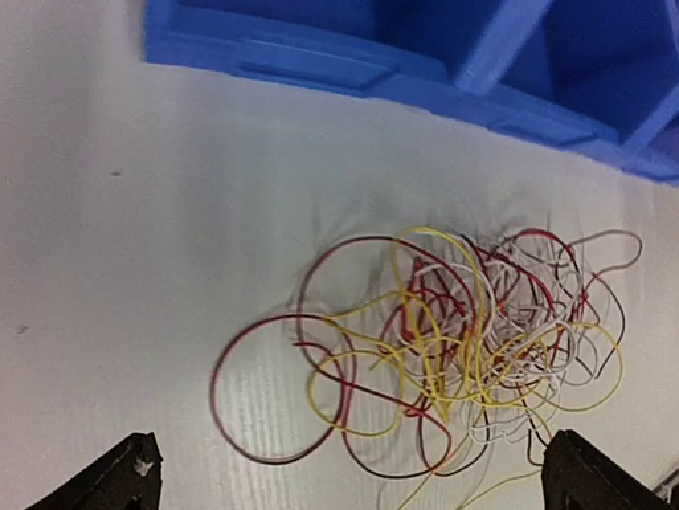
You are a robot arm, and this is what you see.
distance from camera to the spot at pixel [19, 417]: 171 mm
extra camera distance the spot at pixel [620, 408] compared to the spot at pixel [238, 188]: 126 mm
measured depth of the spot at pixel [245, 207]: 220 mm
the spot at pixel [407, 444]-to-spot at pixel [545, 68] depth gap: 53 mm
